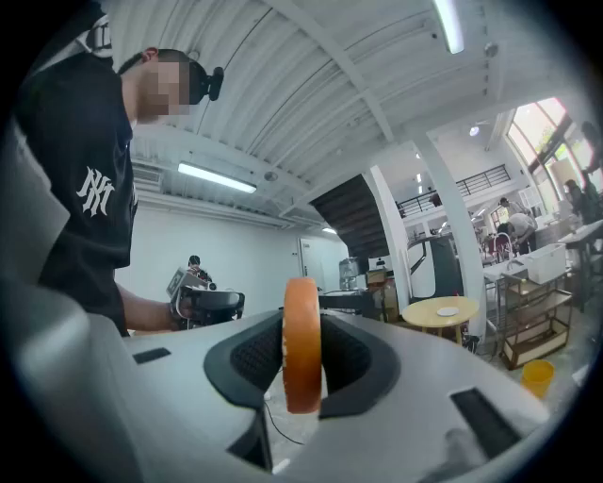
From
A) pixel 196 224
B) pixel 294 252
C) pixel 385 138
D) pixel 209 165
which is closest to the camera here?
pixel 385 138

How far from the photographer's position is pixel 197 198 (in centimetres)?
251.9

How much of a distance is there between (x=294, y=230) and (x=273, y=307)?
2.28 metres

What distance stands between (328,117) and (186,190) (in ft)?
8.78

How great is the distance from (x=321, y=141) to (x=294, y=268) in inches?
125.11

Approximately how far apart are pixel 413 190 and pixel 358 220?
5.34 metres

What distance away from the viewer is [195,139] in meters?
1.28

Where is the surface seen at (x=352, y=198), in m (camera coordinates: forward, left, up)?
(2.738, -1.044, 0.836)

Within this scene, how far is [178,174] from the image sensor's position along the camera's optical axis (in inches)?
70.02

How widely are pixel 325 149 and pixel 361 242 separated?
2.55 m

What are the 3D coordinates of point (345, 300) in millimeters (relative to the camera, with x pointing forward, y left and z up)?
(1437, -475, -658)

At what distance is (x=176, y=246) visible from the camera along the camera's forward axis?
2191mm

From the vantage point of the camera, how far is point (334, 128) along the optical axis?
1542 millimetres

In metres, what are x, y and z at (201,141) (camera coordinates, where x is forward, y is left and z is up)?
(1.333, 1.241, 1.221)

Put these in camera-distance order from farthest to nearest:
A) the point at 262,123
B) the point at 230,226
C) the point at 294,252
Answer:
the point at 294,252
the point at 230,226
the point at 262,123

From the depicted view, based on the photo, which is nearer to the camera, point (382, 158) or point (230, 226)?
point (382, 158)

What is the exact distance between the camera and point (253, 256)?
3260 millimetres

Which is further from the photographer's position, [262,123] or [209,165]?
[209,165]

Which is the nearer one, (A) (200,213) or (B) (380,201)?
(B) (380,201)

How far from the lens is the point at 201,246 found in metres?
2.51

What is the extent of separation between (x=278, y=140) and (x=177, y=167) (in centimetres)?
162.0

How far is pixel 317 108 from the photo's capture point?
1269 millimetres

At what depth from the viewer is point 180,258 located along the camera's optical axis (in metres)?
2.19
